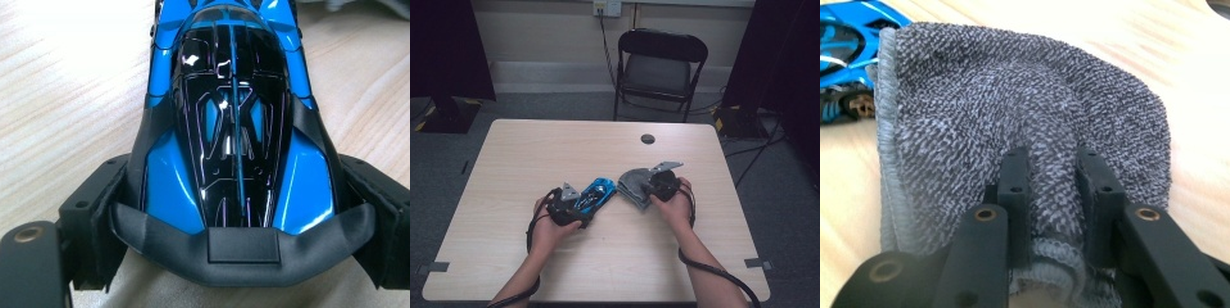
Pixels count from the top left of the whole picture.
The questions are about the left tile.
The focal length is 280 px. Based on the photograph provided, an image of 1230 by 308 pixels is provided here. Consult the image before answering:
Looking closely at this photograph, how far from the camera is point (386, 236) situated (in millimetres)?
62

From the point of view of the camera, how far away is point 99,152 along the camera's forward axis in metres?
0.118

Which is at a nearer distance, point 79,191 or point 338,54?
point 79,191

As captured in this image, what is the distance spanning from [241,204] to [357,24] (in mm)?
152

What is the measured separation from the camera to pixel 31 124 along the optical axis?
0.411 ft

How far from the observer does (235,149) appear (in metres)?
0.074

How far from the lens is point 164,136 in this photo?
3.09 inches

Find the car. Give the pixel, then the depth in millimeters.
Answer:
(231, 121), 77 millimeters

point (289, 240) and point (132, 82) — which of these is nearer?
point (289, 240)

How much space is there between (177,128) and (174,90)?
0.014m

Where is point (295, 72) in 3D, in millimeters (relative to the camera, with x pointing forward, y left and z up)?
(98, -32, 29)

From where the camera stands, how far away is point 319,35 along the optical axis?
0.516ft

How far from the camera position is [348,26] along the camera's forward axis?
0.162m

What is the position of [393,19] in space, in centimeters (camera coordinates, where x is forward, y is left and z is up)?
(16.5, -11.3, 8.0)

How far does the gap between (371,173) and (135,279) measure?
8.0 cm

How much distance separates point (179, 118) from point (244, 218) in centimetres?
3.3

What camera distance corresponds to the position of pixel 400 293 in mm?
85

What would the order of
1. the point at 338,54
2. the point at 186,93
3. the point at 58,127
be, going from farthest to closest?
1. the point at 338,54
2. the point at 58,127
3. the point at 186,93
